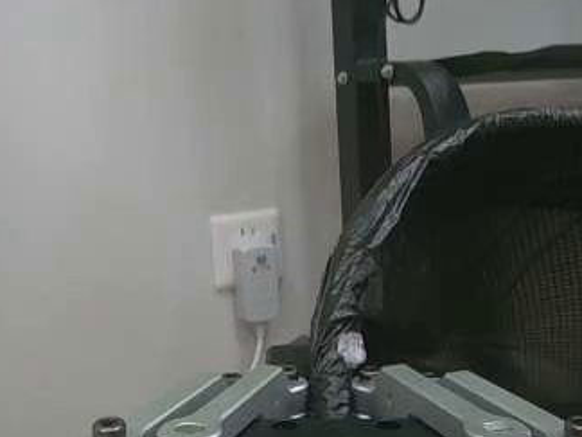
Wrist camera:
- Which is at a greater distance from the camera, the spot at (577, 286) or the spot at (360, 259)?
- In terms of distance to the camera, between the spot at (577, 286) and the spot at (360, 259) the larger belongs to the spot at (577, 286).
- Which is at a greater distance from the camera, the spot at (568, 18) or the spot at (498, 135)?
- In terms of distance to the camera, between the spot at (568, 18) and the spot at (498, 135) the larger belongs to the spot at (568, 18).
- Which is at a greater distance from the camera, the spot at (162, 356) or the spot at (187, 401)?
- In terms of distance to the camera, between the spot at (162, 356) and the spot at (187, 401) the larger belongs to the spot at (162, 356).
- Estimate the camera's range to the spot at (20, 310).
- The estimated depth of the spot at (20, 310) from the camera is 717 millimeters.
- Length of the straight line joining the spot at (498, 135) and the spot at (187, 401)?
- distance from the spot at (498, 135) to the spot at (187, 401) is roughly 142 millimeters
